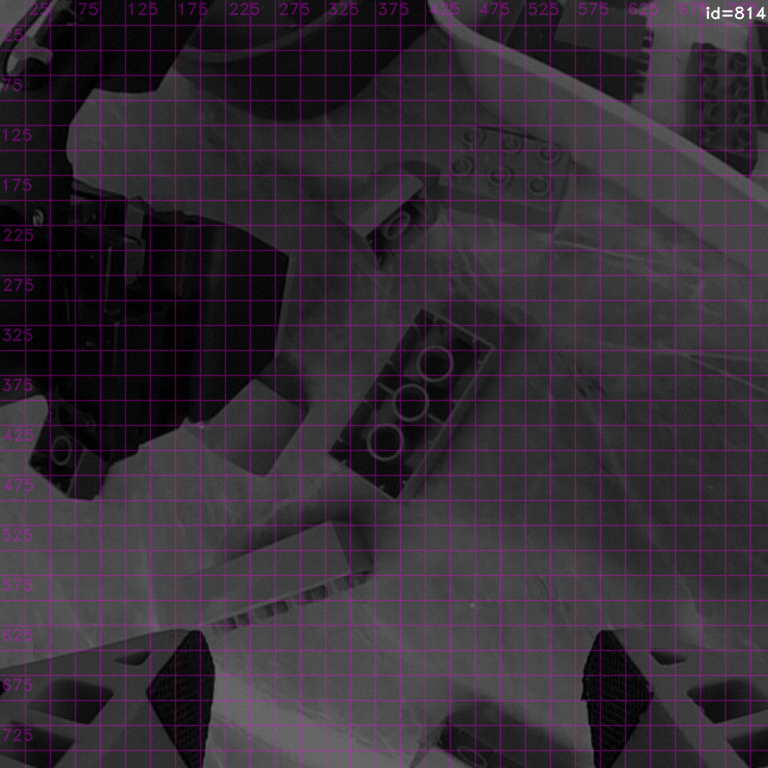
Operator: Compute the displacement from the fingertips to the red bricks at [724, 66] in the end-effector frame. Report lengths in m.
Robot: 0.149 right, then 0.105 up, then 0.200 forward
